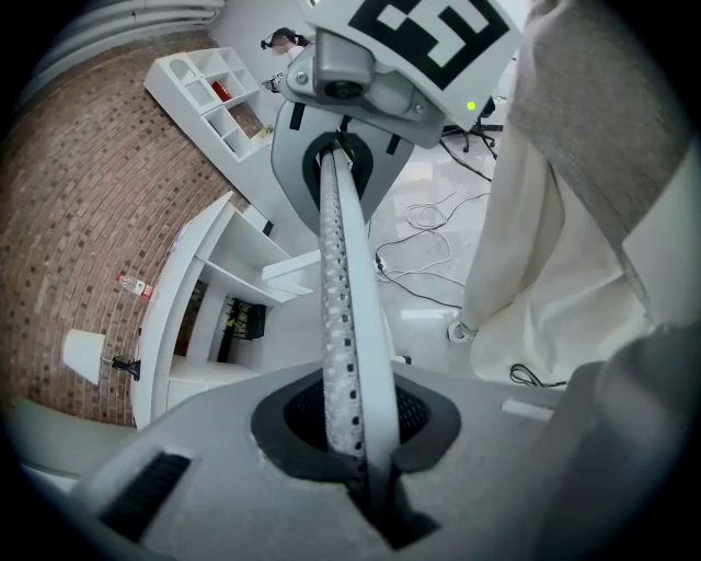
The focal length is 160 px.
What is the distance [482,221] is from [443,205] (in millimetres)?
303

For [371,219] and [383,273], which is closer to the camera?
[383,273]

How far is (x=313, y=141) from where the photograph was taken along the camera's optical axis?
83 mm

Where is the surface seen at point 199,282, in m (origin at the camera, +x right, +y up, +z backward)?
(-1.090, -0.040, -0.954)

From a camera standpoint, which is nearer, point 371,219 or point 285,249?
point 371,219

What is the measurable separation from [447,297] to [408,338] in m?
0.30

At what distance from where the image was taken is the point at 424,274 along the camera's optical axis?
90.8 cm

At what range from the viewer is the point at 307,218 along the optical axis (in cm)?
12.3

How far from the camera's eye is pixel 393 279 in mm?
960

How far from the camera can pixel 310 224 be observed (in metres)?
0.13

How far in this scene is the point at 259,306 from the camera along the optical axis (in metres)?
1.20

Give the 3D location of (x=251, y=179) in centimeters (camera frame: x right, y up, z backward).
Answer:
(-87.6, 86.1, -120.8)

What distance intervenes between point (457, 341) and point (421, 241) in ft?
2.06

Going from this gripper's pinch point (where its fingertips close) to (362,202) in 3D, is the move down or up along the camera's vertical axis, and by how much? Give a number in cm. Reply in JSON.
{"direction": "up", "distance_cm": 11.1}

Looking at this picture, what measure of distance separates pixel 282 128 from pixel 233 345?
160.9 cm

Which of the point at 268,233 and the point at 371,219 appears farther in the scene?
the point at 268,233

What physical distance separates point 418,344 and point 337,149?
85.7 centimetres

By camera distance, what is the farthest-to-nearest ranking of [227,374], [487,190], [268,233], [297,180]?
[268,233], [487,190], [227,374], [297,180]

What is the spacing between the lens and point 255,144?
124.3 centimetres

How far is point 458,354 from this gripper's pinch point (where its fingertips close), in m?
0.81

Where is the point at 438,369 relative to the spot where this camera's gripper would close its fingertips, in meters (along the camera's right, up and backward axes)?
(0.404, -0.384, -0.555)

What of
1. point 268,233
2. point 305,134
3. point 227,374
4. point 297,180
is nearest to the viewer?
point 305,134

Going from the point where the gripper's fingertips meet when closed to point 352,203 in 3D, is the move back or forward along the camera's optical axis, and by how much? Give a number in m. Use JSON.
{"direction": "back", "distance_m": 0.021}

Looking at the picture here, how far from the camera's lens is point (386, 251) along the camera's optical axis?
1.06 metres

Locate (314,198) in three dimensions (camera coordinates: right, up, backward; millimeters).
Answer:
(-26, 56, -111)

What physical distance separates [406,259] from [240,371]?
1317 millimetres

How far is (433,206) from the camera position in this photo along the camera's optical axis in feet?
3.60
